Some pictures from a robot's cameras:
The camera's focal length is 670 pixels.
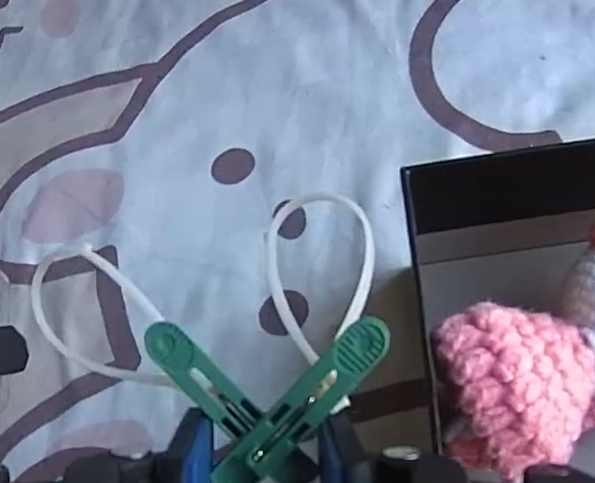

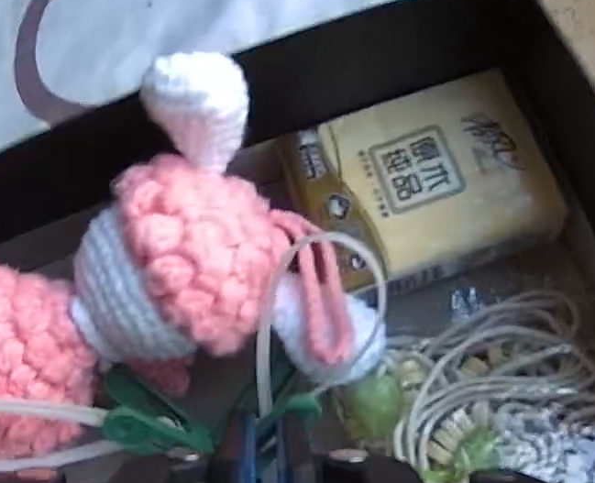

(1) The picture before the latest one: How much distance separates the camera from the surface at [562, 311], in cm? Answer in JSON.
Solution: {"answer_cm": 20.5}
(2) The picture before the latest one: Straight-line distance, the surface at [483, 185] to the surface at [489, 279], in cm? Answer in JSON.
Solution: {"answer_cm": 5.1}
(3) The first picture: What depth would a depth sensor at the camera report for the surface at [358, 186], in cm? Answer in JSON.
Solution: {"answer_cm": 30.1}
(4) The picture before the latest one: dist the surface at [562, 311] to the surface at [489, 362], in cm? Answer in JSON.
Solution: {"answer_cm": 4.0}
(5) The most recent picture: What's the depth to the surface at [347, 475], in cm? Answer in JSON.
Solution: {"answer_cm": 9.5}
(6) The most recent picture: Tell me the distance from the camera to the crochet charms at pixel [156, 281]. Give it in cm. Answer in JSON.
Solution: {"answer_cm": 15.8}
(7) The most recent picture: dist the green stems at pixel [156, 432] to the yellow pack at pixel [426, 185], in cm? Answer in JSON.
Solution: {"answer_cm": 10.0}
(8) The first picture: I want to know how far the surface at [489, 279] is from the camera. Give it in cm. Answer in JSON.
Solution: {"answer_cm": 26.3}
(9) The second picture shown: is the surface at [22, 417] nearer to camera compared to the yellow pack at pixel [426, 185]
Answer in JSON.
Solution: {"answer": true}
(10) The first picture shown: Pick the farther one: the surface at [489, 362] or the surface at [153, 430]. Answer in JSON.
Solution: {"answer": "surface at [153, 430]"}
